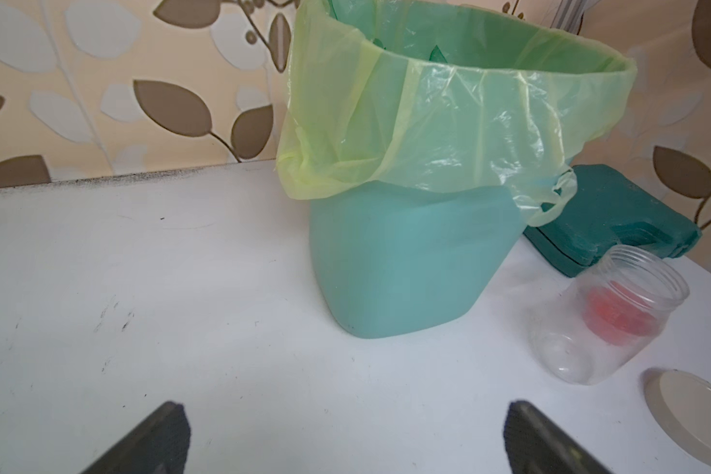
Homework: in the wrist camera image, how far above or below the gripper axis is the round beige lid at (701, 419)? down 19.7 cm
What is the depth gap between the gripper fingertips and the round beige lid at (701, 419), along the approach direction only? 13.6 cm
Give the lateral move that would center the gripper on the round beige lid at (701, 419). right 33.6 cm
